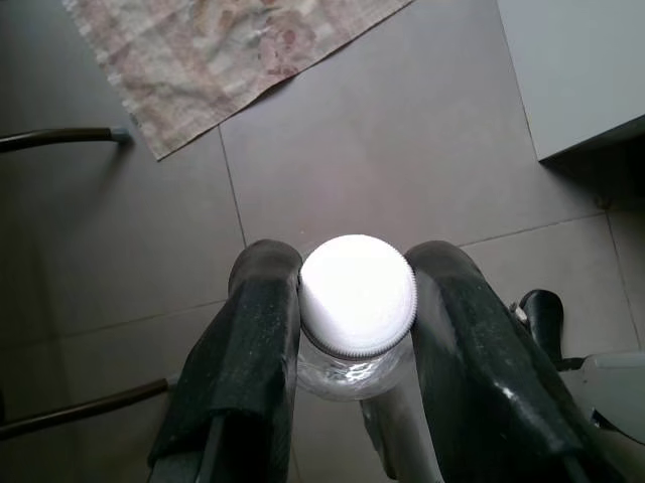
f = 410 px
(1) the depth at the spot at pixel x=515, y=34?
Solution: Approximately 61.2 centimetres.
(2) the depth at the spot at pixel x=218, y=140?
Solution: Approximately 66.6 centimetres.
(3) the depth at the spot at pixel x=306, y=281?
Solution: Approximately 8.7 centimetres.
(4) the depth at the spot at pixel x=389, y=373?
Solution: Approximately 10.5 centimetres.
